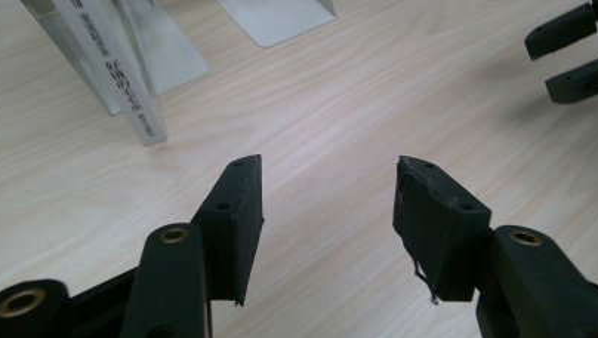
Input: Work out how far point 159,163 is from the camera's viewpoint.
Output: It's about 8.6 in away.
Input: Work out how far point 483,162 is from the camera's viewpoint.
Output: It's about 9.4 in away.
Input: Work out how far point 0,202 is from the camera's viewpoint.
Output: It's about 7.9 in away.
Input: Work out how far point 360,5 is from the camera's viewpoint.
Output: It's about 12.6 in away.
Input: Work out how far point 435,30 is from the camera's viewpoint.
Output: It's about 12.1 in away.
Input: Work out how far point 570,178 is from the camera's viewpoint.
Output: It's about 9.3 in away.
